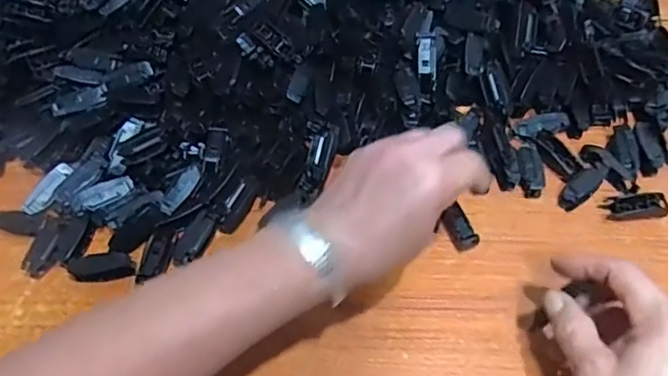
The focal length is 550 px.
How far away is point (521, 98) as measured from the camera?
0.487m

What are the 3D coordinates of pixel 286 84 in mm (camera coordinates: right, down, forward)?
(-40, -87, 463)

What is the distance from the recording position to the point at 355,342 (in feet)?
1.294

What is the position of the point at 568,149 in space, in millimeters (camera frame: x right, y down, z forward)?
(202, -33, 474)

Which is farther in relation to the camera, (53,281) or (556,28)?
(556,28)

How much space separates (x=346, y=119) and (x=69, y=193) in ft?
0.756

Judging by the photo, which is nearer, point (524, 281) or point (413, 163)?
point (413, 163)

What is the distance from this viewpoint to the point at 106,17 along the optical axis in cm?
51.9

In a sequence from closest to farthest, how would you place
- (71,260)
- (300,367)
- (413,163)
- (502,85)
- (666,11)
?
(413,163) < (300,367) < (71,260) < (502,85) < (666,11)

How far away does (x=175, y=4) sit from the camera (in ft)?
1.654

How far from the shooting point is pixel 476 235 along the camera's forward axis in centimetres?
43.0

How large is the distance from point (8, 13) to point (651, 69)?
0.586 m

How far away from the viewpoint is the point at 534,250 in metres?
0.423

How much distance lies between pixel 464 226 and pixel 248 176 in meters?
0.180

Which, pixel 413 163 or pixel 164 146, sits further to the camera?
pixel 164 146

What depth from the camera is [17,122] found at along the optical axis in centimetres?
50.6

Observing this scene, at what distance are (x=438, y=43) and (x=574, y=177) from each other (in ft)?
0.528

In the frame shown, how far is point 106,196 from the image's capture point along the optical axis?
44.8 cm

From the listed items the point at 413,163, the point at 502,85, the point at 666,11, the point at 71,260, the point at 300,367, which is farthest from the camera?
the point at 666,11

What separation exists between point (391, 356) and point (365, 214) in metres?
0.122

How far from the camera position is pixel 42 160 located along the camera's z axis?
47.3cm

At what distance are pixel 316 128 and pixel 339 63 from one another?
0.202 feet

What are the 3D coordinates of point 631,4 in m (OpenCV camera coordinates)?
(0.295, -0.182, 0.544)
